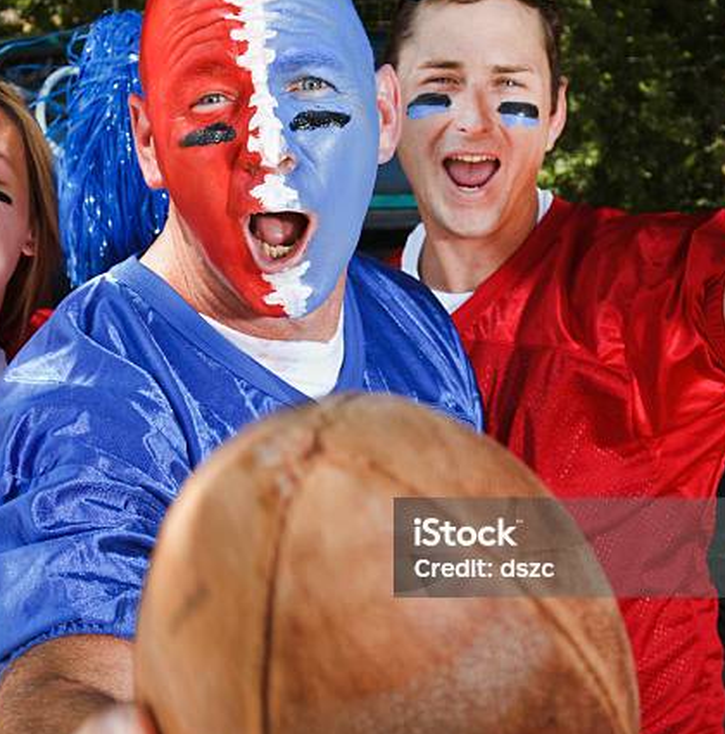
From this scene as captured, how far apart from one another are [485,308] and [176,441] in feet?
3.08

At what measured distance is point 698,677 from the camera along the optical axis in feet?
7.33

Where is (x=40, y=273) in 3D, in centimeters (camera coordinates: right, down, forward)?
(-59, -17, 241)

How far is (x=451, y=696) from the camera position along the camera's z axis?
2.85ft

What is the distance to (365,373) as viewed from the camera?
1.82 m

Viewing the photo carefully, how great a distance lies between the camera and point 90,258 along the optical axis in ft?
6.96

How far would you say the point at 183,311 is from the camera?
1.63m

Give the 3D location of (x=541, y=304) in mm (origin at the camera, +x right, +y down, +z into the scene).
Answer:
(307, -107, 2278)

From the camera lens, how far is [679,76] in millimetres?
7778

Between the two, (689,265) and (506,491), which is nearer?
(506,491)

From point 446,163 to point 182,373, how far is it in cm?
99

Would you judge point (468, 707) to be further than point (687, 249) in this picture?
No

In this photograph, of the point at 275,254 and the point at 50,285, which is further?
the point at 50,285

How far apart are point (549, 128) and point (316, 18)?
34.9 inches

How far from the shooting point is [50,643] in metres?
1.31

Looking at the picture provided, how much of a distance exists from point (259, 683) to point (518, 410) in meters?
1.40

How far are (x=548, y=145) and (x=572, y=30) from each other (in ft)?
15.5

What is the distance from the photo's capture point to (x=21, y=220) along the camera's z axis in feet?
7.76

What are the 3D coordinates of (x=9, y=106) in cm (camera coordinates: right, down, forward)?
(-65, -48, 241)

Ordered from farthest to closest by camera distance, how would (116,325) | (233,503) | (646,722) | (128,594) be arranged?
(646,722), (116,325), (128,594), (233,503)

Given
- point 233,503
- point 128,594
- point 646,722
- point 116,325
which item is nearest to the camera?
point 233,503

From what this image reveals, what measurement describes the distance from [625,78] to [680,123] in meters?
0.38

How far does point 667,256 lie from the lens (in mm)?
2244
